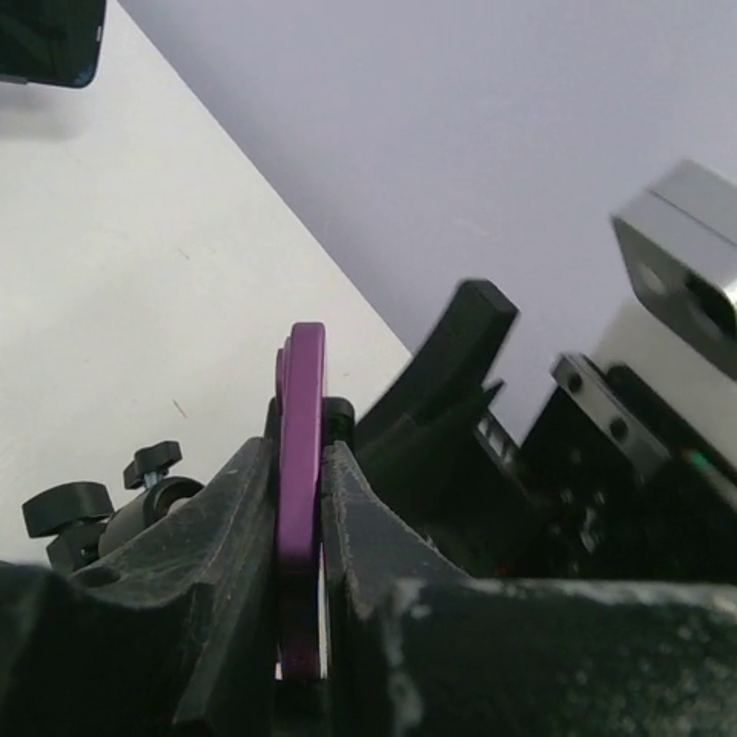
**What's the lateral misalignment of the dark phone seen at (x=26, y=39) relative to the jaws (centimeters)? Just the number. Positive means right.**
-18.1

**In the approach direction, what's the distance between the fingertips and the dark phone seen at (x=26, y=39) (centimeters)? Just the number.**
33.4

